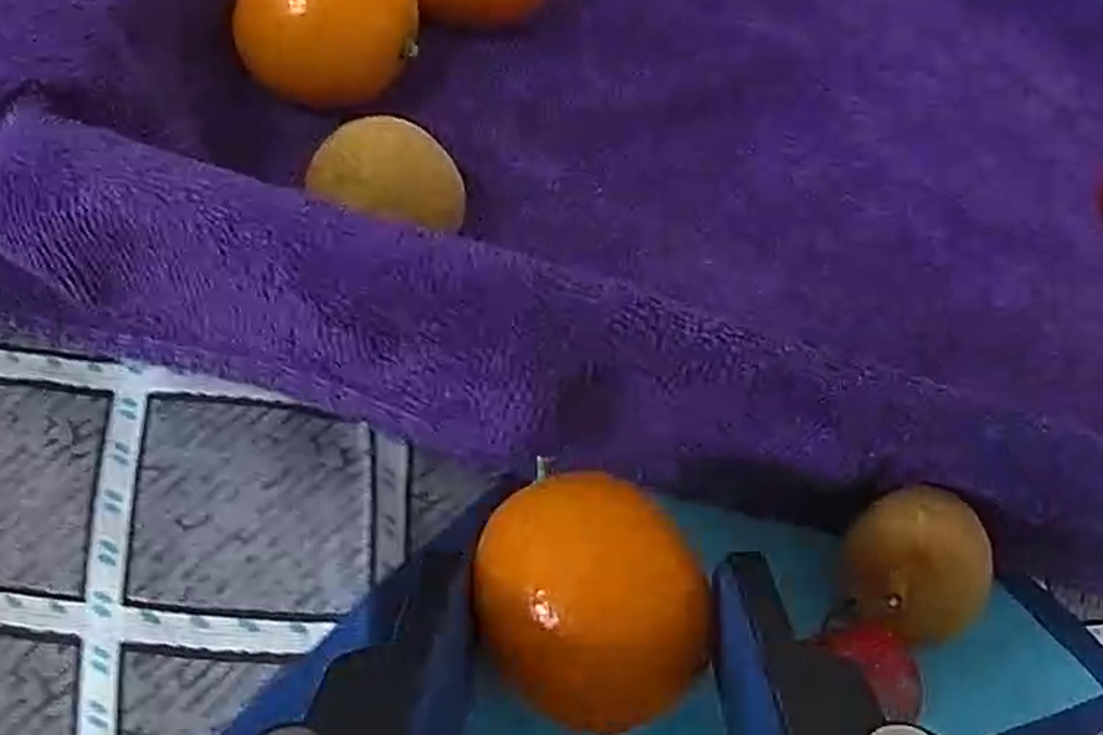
Reading this photo left to right like a line of text, which comes first, the brownish-yellow fruit seen at (919, 563) or the orange seen at (593, 610)?
=> The orange
If a scanner moves across this frame left to right, which of the orange seen at (593, 610) or the brownish-yellow fruit seen at (919, 563) gets scanned earlier?
=> The orange
If you had to point to where the small red fruit seen at (896, 663) isn't, would you point left or right of centre?
=> Left
To set a sponge in the opposite half of the image from the small red fruit seen at (896, 663), should the robot put it in the right or left half?
=> Left
